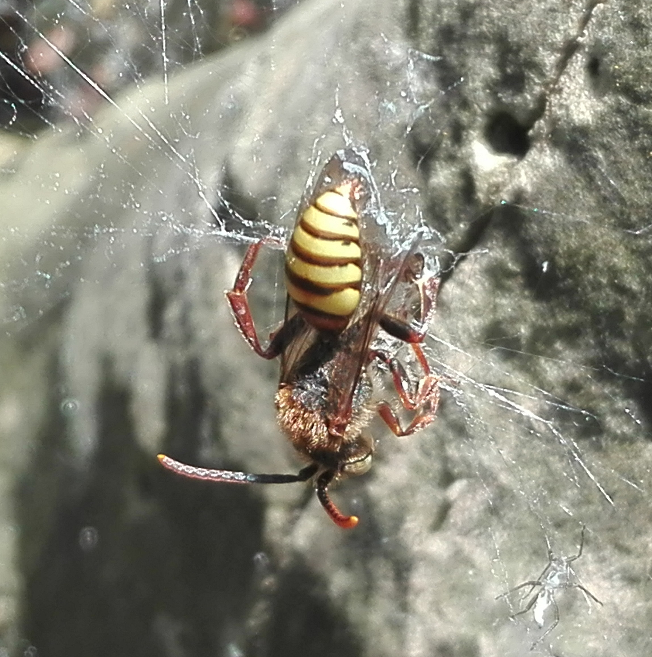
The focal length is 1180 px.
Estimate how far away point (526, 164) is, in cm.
4.0
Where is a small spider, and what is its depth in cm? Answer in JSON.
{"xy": [549, 586], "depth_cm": 4.3}
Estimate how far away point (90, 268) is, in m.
0.053
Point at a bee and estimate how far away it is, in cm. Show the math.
Location: (337, 335)
Endpoints: (331, 519), (360, 154)
Size in pixels = √((360 - 331)² + (519 - 154)²) = 366 px
Physical size ≈ 1.3 cm
Depth = focal length · physical size / size in pixels = 1180 · 1.3 / 366 = 4.2 cm
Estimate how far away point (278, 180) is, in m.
0.045
